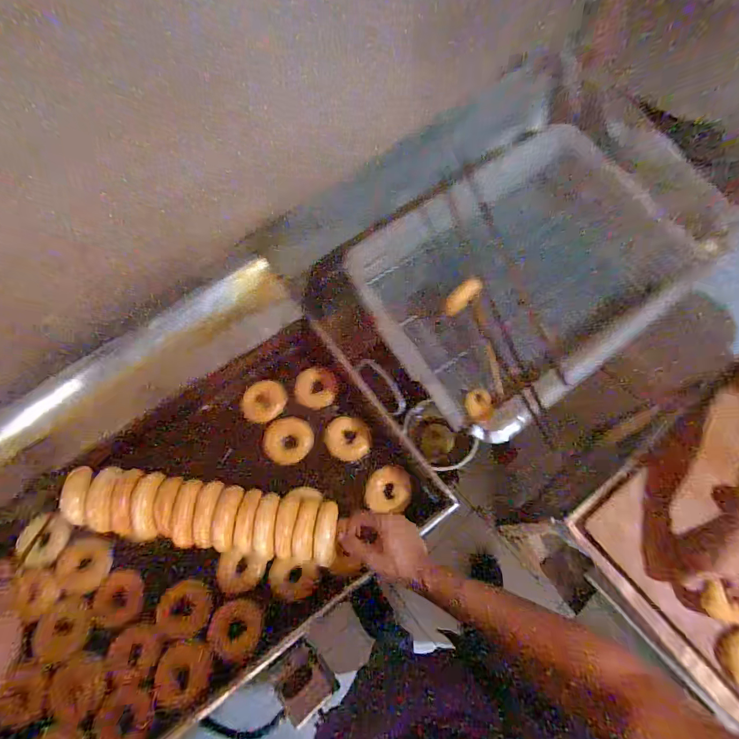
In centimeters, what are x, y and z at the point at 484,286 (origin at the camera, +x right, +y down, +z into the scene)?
(24.3, -17.5, 85.1)

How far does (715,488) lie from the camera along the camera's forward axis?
707 millimetres

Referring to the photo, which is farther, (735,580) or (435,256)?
(435,256)

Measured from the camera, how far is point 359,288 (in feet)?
2.863

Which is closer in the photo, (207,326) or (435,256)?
(207,326)

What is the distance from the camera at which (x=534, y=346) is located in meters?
0.828

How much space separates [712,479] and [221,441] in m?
0.901

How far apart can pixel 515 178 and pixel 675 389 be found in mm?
515

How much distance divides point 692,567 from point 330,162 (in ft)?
3.214

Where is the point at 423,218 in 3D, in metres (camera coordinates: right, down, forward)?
(0.115, -0.323, 0.865)

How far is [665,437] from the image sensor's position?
77.4 centimetres

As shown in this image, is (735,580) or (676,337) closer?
(735,580)

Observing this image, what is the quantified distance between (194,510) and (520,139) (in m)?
0.911

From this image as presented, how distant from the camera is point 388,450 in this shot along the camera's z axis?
2.598 ft

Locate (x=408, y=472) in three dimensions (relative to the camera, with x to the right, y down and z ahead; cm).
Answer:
(7.5, 19.9, 76.9)

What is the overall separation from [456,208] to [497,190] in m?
0.085

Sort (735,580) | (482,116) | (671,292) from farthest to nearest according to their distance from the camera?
(482,116), (671,292), (735,580)

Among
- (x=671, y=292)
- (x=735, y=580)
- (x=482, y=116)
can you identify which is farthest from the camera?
(x=482, y=116)

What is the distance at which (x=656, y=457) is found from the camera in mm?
779

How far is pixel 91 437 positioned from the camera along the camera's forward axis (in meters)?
0.607

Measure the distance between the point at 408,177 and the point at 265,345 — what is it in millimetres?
467

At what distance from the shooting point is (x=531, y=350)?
2.724 ft

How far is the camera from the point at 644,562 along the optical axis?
2.310 ft
